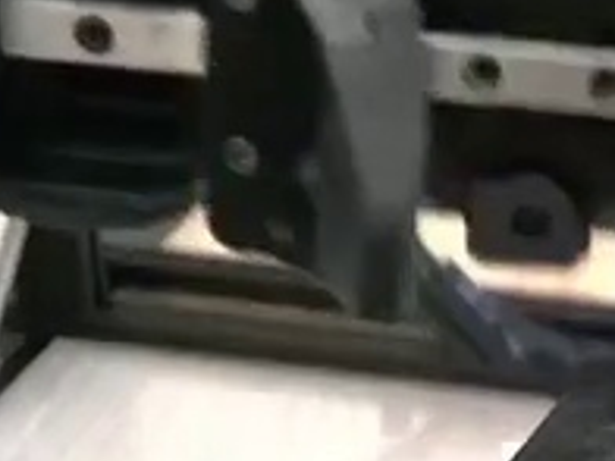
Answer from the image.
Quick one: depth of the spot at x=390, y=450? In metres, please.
It's about 0.473 metres away.
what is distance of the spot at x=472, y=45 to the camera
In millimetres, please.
The camera is 159 millimetres from the spot at x=472, y=45.
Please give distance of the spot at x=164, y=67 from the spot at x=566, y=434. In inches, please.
I'd say 4.2 inches.
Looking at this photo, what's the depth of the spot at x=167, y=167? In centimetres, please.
Roughly 18.4 centimetres from the viewpoint.
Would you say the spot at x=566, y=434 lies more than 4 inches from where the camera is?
no
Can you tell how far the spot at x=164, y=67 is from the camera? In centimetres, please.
Estimated at 17.1 centimetres.
